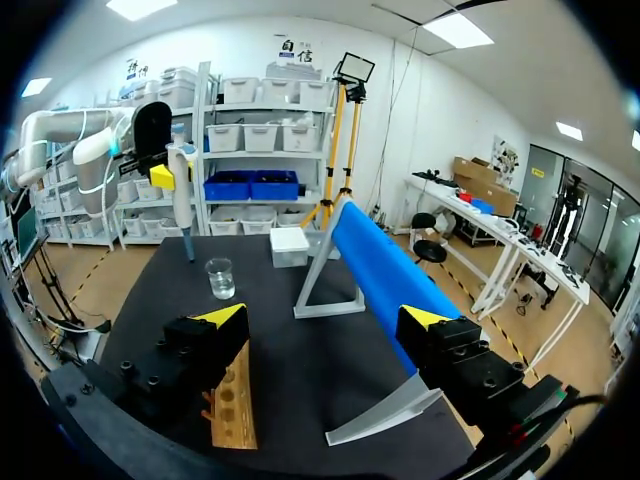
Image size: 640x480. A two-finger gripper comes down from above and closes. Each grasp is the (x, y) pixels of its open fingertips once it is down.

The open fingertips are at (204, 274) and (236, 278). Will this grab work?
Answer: Yes

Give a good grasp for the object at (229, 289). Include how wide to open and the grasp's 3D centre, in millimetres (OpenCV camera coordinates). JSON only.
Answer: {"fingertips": [[203, 279], [237, 272]], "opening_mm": 86, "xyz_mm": [-246, 101, 451]}

